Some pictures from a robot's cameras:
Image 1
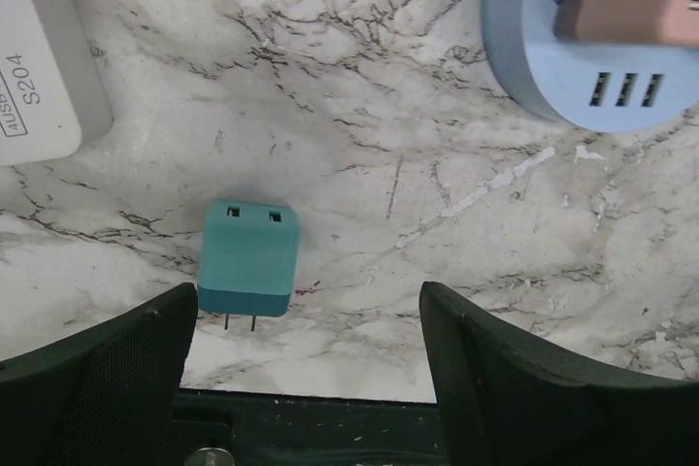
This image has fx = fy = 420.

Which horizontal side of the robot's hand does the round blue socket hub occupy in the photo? right
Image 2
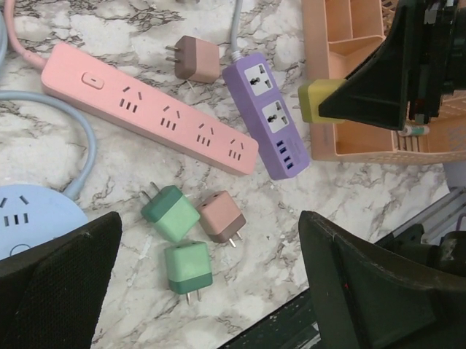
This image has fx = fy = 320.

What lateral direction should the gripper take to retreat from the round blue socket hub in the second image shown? right
